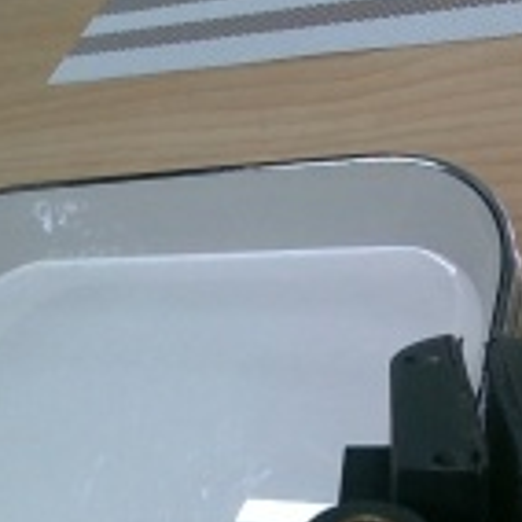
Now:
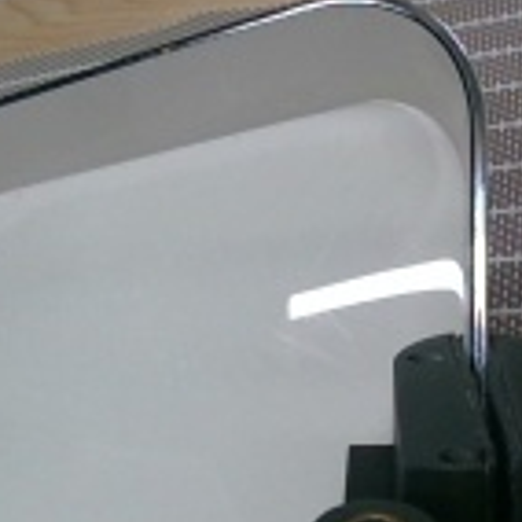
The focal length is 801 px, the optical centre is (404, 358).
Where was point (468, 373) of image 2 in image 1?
on the gripper
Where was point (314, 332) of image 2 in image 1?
out of view
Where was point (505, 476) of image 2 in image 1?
on the gripper
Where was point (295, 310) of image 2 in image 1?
out of view
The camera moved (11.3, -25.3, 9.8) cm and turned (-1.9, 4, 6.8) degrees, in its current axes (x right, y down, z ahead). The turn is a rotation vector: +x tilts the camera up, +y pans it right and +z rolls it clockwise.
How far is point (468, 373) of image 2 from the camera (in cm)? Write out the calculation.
Same point in image 1: it moves with the camera, so can't triangulate
Depth by eye ≈ 9.6 cm
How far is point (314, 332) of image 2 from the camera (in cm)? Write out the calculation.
Same point in image 1: out of view, so can't triangulate
Depth by eye ≈ 15.1 cm
